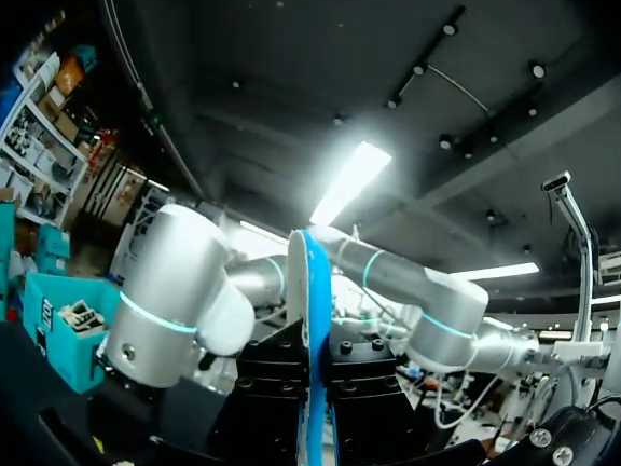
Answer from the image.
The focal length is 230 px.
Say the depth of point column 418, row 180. Point column 418, row 180 sits about 2.90 meters away.
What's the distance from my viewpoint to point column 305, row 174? The depth is 3.74 meters.
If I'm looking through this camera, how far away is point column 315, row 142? It's 2.99 meters away.
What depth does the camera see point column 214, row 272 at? I'd say 0.21 meters.
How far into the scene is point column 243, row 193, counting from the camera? It's about 5.50 meters away.
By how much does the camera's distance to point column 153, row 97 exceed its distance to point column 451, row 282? It's 2.02 meters farther away.
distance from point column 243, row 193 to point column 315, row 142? I get 3.07 meters.
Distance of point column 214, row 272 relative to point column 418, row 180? Around 3.22 meters.
